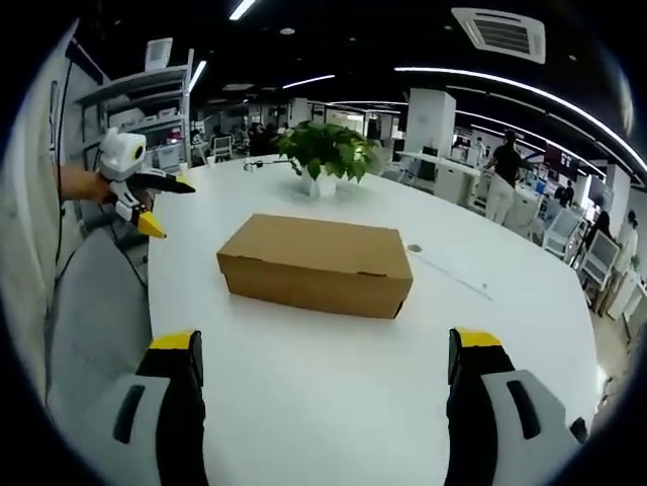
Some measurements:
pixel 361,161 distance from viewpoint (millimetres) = 723
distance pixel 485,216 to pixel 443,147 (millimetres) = 3358
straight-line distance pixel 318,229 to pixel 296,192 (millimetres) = 509
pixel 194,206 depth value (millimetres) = 715
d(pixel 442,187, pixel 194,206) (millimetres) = 3093
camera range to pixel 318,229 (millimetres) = 385
